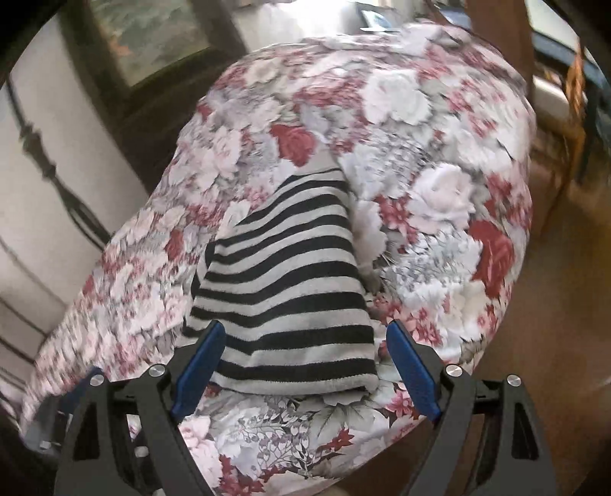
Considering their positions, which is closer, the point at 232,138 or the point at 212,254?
the point at 212,254

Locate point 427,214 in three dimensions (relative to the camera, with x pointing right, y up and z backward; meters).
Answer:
(0.111, 0.041, -0.195)

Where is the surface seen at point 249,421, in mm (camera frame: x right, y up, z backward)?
(-51, -142, -164)

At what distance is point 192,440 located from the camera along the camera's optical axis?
15.9 centimetres

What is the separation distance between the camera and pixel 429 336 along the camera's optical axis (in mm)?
173

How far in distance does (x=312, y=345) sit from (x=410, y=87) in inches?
11.29

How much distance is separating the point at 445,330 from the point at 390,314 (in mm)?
56

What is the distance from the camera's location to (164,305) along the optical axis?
0.370 m

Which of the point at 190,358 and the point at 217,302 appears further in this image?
the point at 217,302

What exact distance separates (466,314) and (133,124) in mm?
900

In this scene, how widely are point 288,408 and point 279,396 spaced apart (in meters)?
0.014

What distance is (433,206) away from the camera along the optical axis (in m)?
0.193

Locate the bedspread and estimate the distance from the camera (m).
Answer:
(420,190), 0.197 m

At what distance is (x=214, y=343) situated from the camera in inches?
3.74

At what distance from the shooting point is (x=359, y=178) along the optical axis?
8.99 inches

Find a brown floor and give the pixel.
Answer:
(554, 343)

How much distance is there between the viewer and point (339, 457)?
13.0 cm

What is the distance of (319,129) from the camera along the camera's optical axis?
25.9cm

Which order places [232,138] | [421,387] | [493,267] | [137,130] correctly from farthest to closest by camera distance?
1. [137,130]
2. [232,138]
3. [493,267]
4. [421,387]

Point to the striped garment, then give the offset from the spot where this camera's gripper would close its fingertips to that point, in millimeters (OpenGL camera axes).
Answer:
[290,298], offset (-17, 2, -76)
